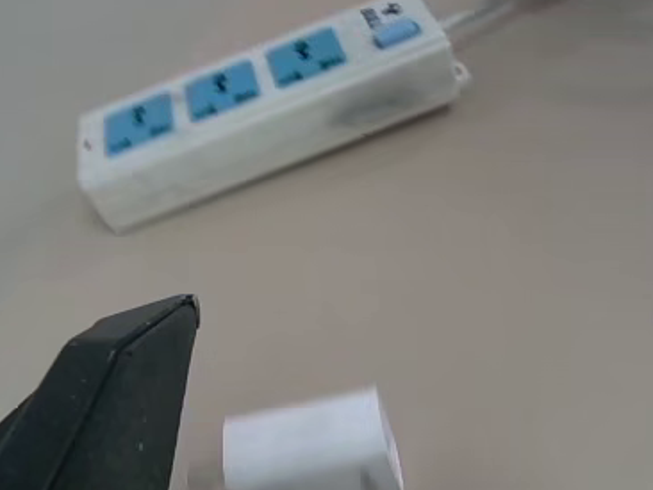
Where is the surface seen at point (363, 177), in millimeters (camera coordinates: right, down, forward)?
(16, -29, 302)

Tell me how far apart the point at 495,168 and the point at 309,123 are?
80 millimetres

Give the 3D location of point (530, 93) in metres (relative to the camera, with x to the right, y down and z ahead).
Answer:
(0.092, -0.068, 0.313)

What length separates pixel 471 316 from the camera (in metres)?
0.239

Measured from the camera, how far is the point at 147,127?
307 millimetres

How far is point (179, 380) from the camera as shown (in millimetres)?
95

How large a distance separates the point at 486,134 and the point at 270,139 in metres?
0.093

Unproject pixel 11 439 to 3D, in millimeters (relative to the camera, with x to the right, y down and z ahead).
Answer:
(-29, 18, 65)

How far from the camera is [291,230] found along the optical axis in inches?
11.40

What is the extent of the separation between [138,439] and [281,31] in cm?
34.4

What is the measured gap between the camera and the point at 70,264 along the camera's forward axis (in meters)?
0.304

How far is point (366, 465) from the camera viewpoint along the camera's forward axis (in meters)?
0.185

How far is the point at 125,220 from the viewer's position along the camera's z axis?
31.3 centimetres

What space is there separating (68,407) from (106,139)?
0.846 feet

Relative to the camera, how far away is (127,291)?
0.286m

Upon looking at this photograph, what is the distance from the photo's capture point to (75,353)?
76 mm

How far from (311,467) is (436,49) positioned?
0.186 m
